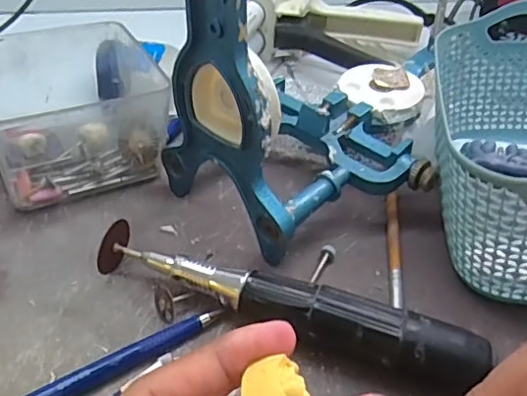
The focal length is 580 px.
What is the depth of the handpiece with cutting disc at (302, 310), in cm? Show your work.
Edge pixels: (100, 244), (491, 369)
True span ≈ 18.1 cm
Span in pixels = √((491 − 100)² + (369 − 244)²) = 410 px
Depth = focal length × true span ÷ span in pixels = 580 × 18.1 ÷ 410 = 25.6 cm
